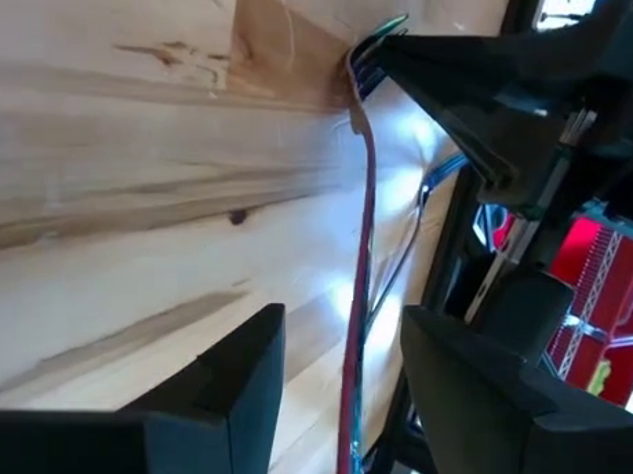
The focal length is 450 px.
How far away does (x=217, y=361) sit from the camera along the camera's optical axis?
72 millimetres

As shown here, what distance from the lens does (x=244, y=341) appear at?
0.080 meters

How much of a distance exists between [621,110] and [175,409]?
161 mm

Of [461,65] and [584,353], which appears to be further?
[584,353]

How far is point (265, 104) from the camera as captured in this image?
13.7 centimetres

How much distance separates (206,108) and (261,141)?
0.027 metres

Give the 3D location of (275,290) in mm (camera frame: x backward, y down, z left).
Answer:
(-180, 21, 17)

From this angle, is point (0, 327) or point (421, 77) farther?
point (421, 77)

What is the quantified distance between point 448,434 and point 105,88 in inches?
3.73

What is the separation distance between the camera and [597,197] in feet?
0.522

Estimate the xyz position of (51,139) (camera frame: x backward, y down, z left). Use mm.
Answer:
(-85, -19, 52)

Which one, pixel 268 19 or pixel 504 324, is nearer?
pixel 268 19

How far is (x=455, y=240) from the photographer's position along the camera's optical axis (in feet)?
1.321

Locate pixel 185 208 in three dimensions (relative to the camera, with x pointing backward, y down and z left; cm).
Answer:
(-12.2, -0.8, 3.6)

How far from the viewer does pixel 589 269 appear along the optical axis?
2694 millimetres

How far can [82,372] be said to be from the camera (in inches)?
4.29

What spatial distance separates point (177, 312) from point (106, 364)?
0.98 inches

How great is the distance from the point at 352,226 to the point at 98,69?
155mm

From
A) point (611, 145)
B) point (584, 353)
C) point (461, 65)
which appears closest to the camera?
point (611, 145)

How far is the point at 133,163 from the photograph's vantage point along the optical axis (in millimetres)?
103

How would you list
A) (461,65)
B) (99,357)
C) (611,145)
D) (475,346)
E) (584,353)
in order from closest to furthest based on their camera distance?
(475,346) < (99,357) < (611,145) < (461,65) < (584,353)

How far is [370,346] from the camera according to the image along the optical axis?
1.079ft
